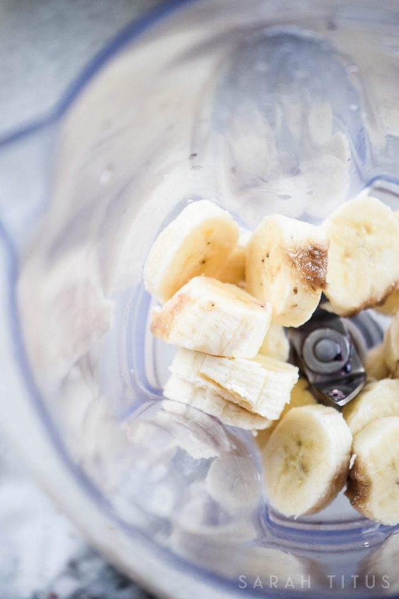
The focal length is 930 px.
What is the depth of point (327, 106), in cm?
28.6
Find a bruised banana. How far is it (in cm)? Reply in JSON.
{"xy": [212, 319], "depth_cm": 23.6}
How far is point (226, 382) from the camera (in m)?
0.240
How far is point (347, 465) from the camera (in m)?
0.257
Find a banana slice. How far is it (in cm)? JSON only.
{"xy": [240, 380], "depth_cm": 24.0}
